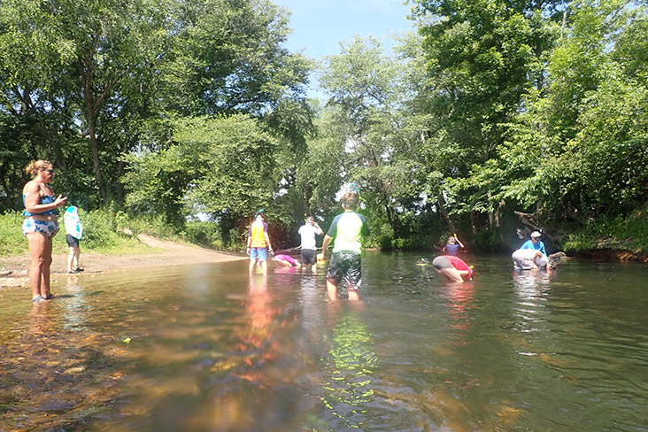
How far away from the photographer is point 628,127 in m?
16.1

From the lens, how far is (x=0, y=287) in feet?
28.1

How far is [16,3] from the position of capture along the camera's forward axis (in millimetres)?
21688

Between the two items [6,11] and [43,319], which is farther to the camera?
[6,11]

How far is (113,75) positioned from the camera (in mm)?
26812

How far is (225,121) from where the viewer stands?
27.9 meters

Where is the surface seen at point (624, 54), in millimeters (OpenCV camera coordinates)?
(14662, -7882, 19734)

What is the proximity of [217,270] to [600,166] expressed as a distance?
17.0 m

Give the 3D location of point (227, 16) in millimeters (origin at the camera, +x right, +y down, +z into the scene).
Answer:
(-7413, -15406, 31219)

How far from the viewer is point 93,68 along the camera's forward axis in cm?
2623

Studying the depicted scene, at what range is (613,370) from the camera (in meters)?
3.53

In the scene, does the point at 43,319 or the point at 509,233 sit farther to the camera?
the point at 509,233

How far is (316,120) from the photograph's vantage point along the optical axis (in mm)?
42250

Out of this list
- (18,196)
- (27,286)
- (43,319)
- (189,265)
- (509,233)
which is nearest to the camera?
(43,319)

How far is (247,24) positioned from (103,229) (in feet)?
72.2

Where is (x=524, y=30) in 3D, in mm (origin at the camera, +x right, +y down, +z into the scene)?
(10928, -10108, 22047)

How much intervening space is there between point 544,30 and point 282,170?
26.6 meters

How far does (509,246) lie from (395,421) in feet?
88.6

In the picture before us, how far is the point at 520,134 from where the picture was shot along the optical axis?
2053cm

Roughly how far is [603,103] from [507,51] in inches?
299

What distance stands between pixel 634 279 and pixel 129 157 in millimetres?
27266

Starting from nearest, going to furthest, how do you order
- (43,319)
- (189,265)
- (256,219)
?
(43,319), (256,219), (189,265)

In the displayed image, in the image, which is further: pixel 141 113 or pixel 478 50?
pixel 141 113
